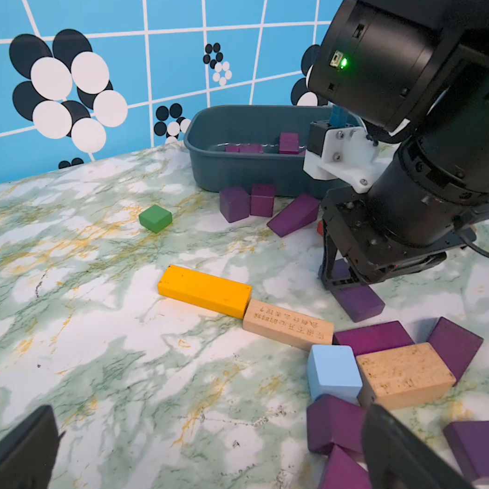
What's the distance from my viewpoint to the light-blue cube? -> 0.227 metres.
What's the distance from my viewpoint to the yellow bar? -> 0.305 metres.
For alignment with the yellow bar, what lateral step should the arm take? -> Right by 0.002 metres.
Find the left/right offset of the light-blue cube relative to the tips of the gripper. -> Right by 0.095 metres.
